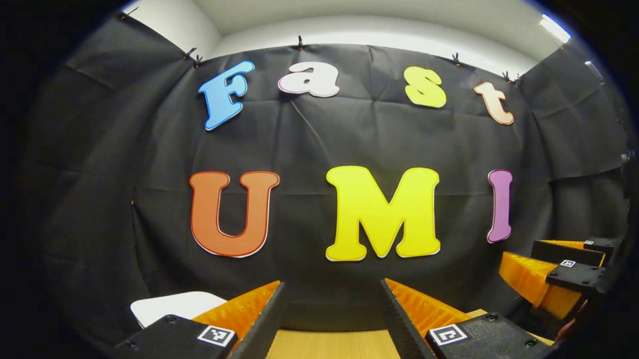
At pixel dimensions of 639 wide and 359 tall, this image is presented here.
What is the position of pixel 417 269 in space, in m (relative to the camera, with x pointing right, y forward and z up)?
(0.278, 0.493, -0.288)

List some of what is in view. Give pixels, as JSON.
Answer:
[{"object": "white garbage bin", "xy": [172, 307]}]

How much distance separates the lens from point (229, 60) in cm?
79.7

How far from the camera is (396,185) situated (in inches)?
22.43

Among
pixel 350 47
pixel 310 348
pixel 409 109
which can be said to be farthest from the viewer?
pixel 350 47

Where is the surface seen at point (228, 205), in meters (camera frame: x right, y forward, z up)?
(-0.282, 0.594, -0.083)

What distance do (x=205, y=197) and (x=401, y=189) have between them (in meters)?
0.608

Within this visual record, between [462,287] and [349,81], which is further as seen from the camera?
[349,81]

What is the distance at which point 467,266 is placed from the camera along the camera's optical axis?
466 millimetres

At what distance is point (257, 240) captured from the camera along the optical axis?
0.552 metres

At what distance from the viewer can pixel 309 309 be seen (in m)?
0.485

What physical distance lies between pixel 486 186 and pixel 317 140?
1.904ft

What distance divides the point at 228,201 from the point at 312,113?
41.4cm

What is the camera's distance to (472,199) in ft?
1.712

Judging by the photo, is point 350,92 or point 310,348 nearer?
point 310,348

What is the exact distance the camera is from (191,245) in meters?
0.554

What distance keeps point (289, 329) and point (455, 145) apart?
0.893m

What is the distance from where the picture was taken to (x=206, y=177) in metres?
0.624
